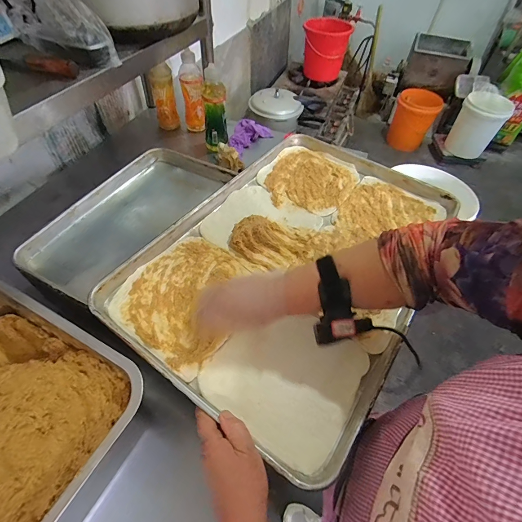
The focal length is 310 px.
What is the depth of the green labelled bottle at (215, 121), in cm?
89.4
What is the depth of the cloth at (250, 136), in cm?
100.3
